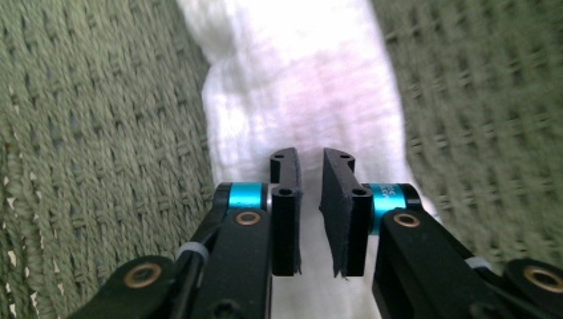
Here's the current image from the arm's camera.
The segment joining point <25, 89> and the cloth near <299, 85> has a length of 0.127 m.
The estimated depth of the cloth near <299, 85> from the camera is 0.122 m.
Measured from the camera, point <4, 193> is 0.135 m away.
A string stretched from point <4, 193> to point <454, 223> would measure 0.203 m.
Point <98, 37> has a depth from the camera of 0.131 m.
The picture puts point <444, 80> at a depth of 0.119 m.
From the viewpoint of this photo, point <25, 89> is 0.133 m away.
